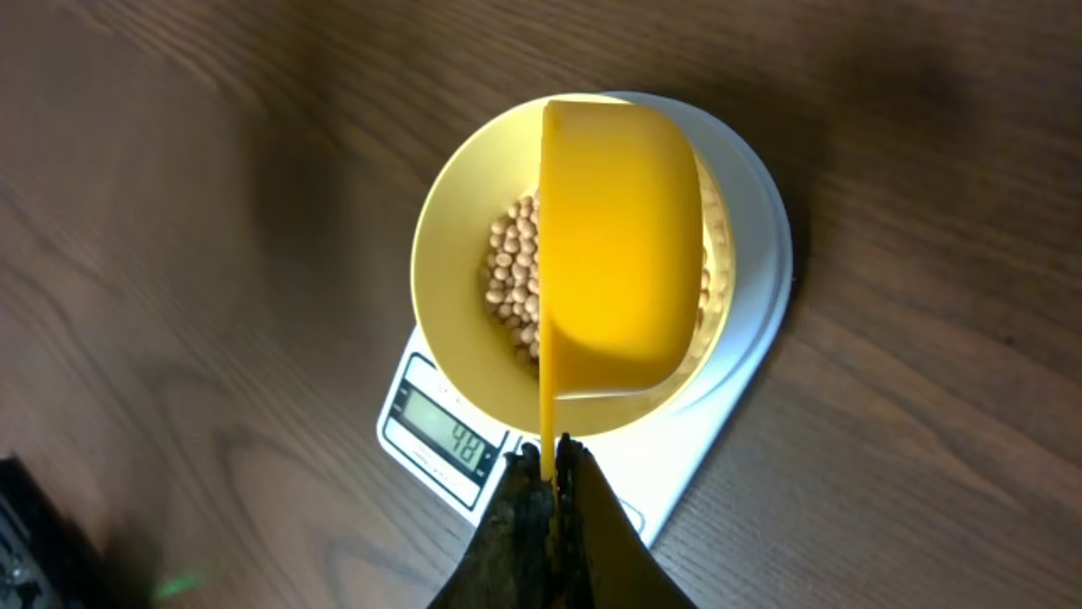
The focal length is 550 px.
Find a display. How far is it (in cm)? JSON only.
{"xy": [452, 437], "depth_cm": 27.8}
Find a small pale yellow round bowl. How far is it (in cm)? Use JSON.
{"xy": [491, 171], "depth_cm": 21.7}
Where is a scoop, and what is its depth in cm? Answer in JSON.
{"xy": [621, 210], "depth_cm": 9.8}
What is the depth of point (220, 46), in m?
0.403
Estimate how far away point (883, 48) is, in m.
0.223
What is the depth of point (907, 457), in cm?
21.2
